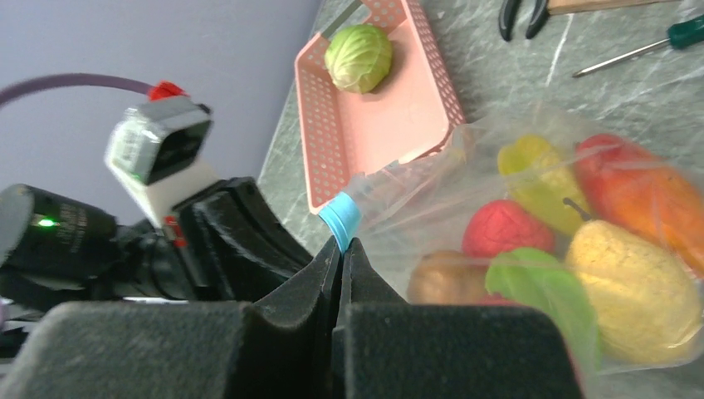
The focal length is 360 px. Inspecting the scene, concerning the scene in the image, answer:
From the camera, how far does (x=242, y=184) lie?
0.237 meters

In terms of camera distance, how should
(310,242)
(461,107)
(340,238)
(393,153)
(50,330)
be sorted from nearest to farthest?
(50,330), (340,238), (461,107), (393,153), (310,242)

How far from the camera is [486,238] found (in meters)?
0.260

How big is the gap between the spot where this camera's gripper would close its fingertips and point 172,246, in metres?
0.119

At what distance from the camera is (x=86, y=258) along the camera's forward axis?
0.220 m

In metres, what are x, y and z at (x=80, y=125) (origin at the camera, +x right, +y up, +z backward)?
(-0.452, 0.118, -0.580)

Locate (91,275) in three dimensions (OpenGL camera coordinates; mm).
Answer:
(-170, -49, -226)

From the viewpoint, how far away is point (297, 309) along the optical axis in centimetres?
7.4

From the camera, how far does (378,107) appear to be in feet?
1.757

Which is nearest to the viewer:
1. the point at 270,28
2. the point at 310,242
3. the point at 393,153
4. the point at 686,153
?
the point at 686,153

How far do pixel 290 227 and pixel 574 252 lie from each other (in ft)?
1.524

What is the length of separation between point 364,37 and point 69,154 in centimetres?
50.7

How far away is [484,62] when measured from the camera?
1.417 ft

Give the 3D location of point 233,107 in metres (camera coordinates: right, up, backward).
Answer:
(-0.255, 0.184, -0.734)

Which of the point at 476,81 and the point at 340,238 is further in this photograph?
the point at 476,81

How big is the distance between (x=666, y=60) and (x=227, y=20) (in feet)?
2.226

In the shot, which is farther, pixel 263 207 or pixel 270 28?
pixel 270 28

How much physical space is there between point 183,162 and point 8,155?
52.7 centimetres

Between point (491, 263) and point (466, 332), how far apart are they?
0.233 meters

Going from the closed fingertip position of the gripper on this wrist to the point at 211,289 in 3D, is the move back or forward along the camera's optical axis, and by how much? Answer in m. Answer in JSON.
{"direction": "forward", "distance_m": 0.072}

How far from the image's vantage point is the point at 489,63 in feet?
1.400

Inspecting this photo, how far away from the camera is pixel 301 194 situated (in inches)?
24.67

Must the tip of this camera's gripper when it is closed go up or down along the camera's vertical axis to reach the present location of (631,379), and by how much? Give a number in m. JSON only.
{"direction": "down", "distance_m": 0.120}

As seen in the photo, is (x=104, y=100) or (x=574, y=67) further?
(x=104, y=100)

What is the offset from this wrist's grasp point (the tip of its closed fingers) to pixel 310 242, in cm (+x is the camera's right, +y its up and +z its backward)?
(-7.2, -5.3, -43.1)

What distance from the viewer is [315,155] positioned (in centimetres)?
50.7

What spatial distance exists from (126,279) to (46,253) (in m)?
0.052
